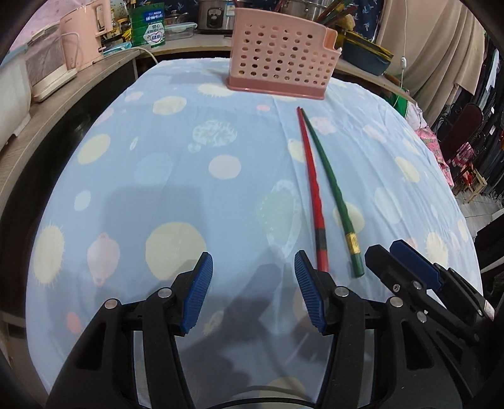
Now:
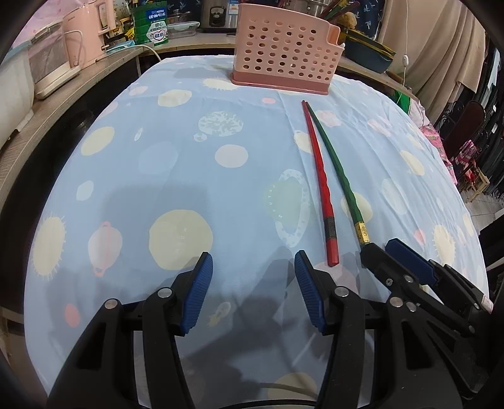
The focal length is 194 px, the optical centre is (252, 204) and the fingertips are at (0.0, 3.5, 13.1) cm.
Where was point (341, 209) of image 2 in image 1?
[332, 220]
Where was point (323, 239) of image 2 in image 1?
[314, 251]
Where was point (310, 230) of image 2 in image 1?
[301, 242]
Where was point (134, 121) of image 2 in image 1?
[129, 129]
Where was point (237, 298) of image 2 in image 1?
[230, 307]
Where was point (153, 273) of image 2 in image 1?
[151, 284]
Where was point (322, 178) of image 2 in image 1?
[315, 188]
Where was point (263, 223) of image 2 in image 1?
[255, 236]
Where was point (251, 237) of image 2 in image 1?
[244, 249]
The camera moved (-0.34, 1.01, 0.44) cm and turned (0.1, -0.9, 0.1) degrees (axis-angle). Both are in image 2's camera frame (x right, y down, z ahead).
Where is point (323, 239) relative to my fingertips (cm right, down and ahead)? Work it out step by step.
Same point in image 1: (314, 251)
Lens distortion: small
Corrected for the turn = (314, 251) rotated by (-0.1, 0.9, -0.1) degrees = (317, 251)
Shift in y = 251 - 239 = 12 px
Pixels from centre = 251 - 204 = 47 px
Depth = (focal length × move down - pixels from centre × move ahead) / shift = (194 × 1.01 - 47 × 0.44) / 12 = (195.94 - 20.68) / 12 = 175.26 / 12 = 14.6 cm
Right of the camera ≈ 5.7 cm
Down from the camera ≈ 2.9 cm
Offset = (right, down, depth) - fingertips = (5.7, 2.9, 14.6) - (0.0, 3.5, 13.1) = (5.7, -0.6, 1.5) cm
Between the fingers? no
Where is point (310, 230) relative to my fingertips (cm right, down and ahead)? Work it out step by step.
Same point in image 1: (301, 242)
Lens distortion: small
Corrected for the turn = (301, 242) rotated by (-0.1, 0.9, -0.1) degrees = (304, 242)
Shift in y = 242 - 230 = 12 px
Pixels from centre = 242 - 204 = 38 px
Depth = (focal length × move down - pixels from centre × move ahead) / shift = (194 × 1.01 - 38 × 0.44) / 12 = (195.94 - 16.72) / 12 = 179.22 / 12 = 14.9 cm
Right of the camera ≈ 4.6 cm
Down from the camera ≈ 2.1 cm
Offset = (right, down, depth) - fingertips = (4.6, 2.1, 14.9) - (0.0, 3.5, 13.1) = (4.6, -1.4, 1.8) cm
Between the fingers? no
